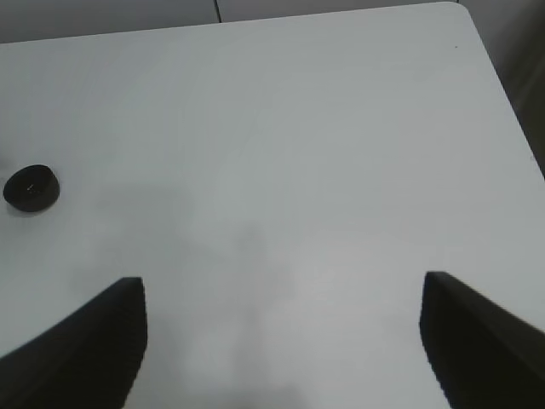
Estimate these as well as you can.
- In terms of distance to the camera, which is greater: the point at (462,351) or the point at (34,265)? Reply in plain English.
- Between the point at (462,351) and the point at (34,265), the object deeper in the scene is the point at (34,265).
- In terms of distance to the camera, which is greater: the point at (108,279) or the point at (116,183)? Reply in plain English.
- Between the point at (108,279) and the point at (116,183), the object deeper in the scene is the point at (116,183).
- In terms of distance to the camera, which is greater: the point at (415,134) or the point at (483,227)? Reply in plain English.
- Between the point at (415,134) and the point at (483,227), the object deeper in the scene is the point at (415,134).
- Distance of the point at (462,351) relative to the point at (3,291)? (Unit: inches) Reply in plain English.
- Between the point at (3,291) and the point at (462,351), the distance is 15.8 inches.
- Taking 30 inches as the threshold, is the point at (3,291) beyond it from the camera? True or false?
- False
- Work out how far the point at (108,279) is from the point at (483,227). (Unit: inches) Reply in plain English.
- The vector from the point at (108,279) to the point at (483,227) has a length of 13.3 inches.
